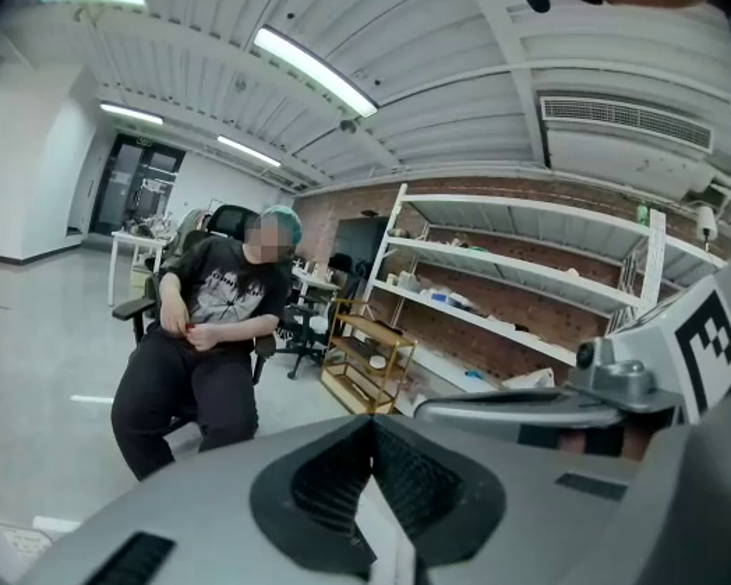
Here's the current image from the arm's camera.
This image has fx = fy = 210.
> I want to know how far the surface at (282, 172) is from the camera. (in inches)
168.2 inches or so.
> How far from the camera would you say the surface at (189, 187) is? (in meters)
I'd estimate 3.704 meters.
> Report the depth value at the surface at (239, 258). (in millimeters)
That's 830 millimeters.
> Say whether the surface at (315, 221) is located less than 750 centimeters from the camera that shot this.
Yes
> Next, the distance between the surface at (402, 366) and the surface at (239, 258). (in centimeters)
About 135.2 centimeters.
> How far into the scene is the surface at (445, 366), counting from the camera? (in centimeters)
Roughly 141.8 centimeters from the viewpoint.
